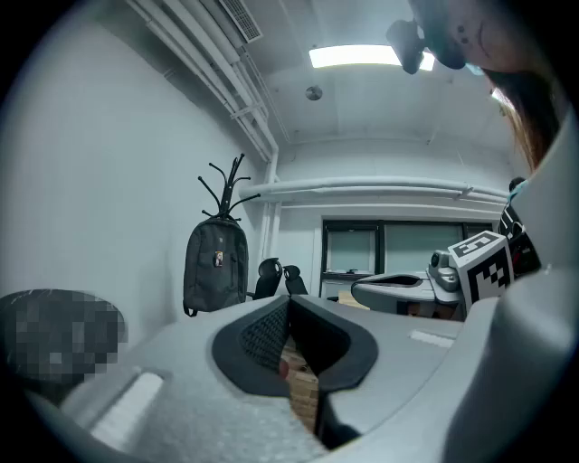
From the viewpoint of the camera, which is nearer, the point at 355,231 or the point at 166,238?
the point at 166,238

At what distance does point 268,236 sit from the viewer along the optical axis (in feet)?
6.729

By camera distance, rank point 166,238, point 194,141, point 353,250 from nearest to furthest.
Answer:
point 166,238 → point 194,141 → point 353,250

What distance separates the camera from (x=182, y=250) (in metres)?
1.092

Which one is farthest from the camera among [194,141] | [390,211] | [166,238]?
[390,211]

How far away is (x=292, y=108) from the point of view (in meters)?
1.755

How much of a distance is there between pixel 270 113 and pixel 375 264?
279.0 cm

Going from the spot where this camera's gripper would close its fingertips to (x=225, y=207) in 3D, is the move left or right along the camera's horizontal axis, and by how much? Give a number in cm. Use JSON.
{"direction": "left", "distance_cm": 38.0}

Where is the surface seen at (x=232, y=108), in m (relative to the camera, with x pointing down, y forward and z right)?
(-1.430, 1.217, -0.669)

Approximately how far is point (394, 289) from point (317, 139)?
8.619 feet

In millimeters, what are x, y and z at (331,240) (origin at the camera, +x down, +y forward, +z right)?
(193, 2210, 692)

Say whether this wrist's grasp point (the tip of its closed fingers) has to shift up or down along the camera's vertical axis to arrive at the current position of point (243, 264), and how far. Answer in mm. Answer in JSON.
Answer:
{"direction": "down", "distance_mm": 127}

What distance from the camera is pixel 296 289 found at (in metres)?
1.436

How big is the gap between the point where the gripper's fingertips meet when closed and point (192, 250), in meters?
0.619

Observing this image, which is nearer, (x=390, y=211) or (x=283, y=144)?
(x=390, y=211)

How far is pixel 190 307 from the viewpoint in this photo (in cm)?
48.1

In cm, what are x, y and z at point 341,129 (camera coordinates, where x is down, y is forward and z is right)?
(-176.4, 201.0, 90.9)

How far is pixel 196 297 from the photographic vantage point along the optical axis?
20.12 inches

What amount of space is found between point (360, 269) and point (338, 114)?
252.3cm

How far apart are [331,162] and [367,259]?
5.383 ft

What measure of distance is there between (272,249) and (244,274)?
1.299 meters

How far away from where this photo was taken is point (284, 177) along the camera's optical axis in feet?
6.922

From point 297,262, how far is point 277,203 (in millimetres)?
951

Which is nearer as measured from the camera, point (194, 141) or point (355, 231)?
point (194, 141)

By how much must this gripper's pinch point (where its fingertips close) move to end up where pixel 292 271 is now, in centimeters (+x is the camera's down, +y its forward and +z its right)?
(43.3, 141.3, 2.3)

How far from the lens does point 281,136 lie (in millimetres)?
2039

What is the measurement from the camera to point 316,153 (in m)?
2.088
